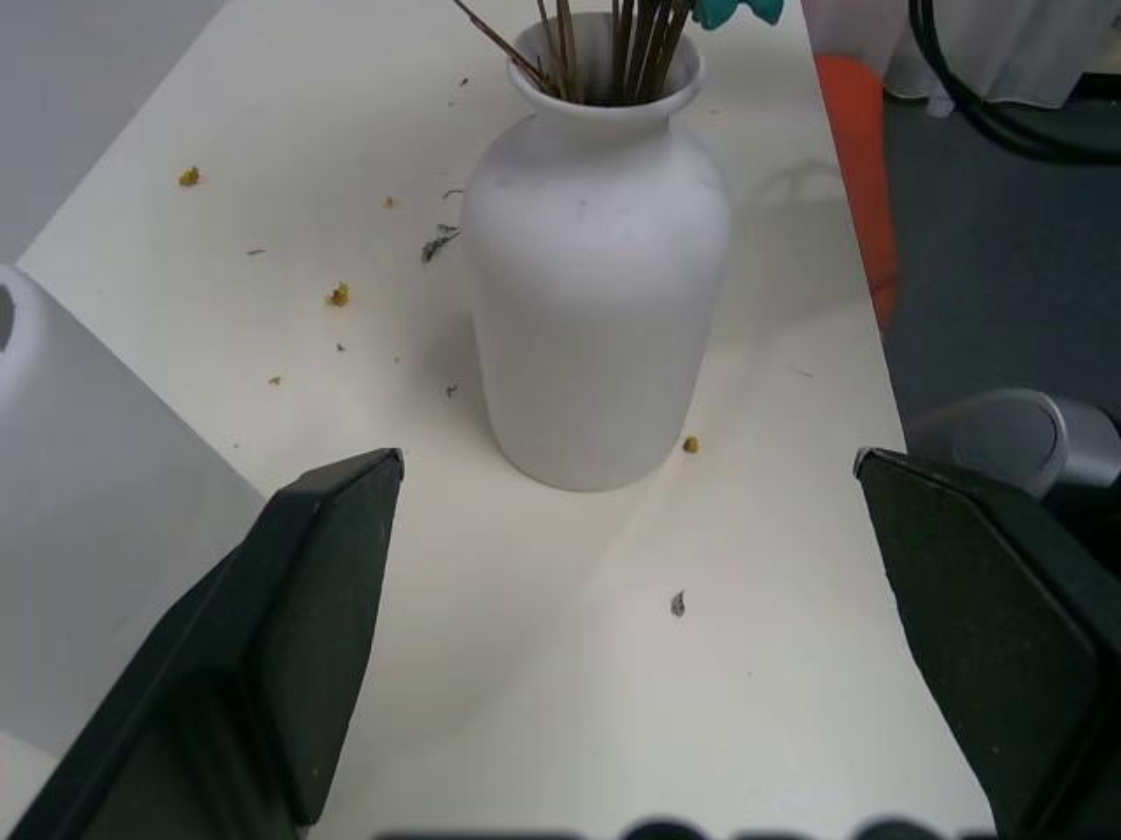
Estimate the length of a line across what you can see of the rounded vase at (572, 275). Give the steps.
Real size ~ 7.0 cm
Opposite edges: (469, 292), (728, 250)
Apparent size = sqrt((728 - 469)**2 + (292 - 250)**2) = 262 px
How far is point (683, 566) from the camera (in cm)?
22.5
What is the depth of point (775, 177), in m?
0.345
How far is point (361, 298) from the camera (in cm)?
29.3
